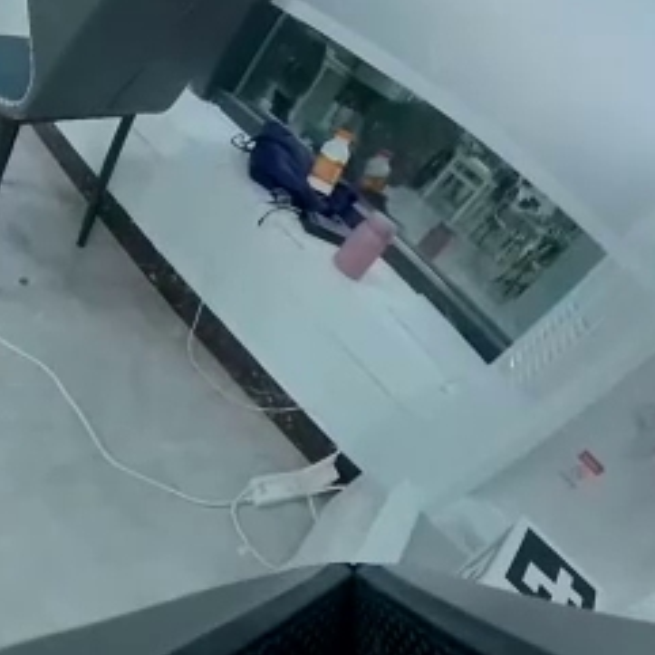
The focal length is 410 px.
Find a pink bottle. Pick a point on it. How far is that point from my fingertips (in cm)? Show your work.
Where the fingertips would meet: pixel (387, 546), depth ≈ 11.0 cm
Pink bottle: pixel (370, 237), depth ≈ 82.3 cm
Ahead = object depth - fingertip depth = 82.3 - 11.0 = 71.3 cm
Right of the fingertips ≈ 1.6 cm
Down from the fingertips ≈ -30.2 cm
Distance = √(ahead² + right² + down²) = √(71.3² + 1.6² + (-30.2)²) = 77.4 cm
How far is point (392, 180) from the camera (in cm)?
117.1
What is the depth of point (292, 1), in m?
1.012
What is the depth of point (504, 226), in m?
1.061
